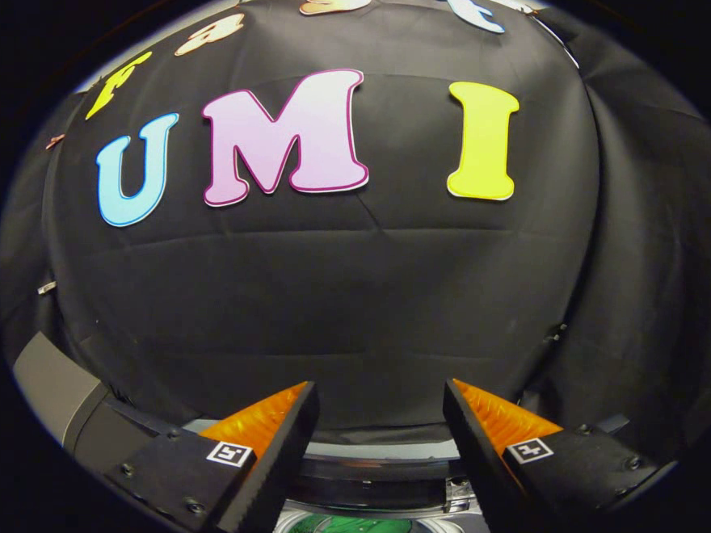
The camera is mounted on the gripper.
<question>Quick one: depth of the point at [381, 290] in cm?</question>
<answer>53 cm</answer>
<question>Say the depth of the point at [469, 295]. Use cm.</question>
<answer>53 cm</answer>
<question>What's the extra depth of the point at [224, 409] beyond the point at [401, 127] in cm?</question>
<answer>31 cm</answer>
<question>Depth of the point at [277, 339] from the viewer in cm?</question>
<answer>59 cm</answer>
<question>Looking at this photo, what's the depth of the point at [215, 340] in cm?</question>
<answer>59 cm</answer>
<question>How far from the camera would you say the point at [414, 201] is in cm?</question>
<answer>46 cm</answer>
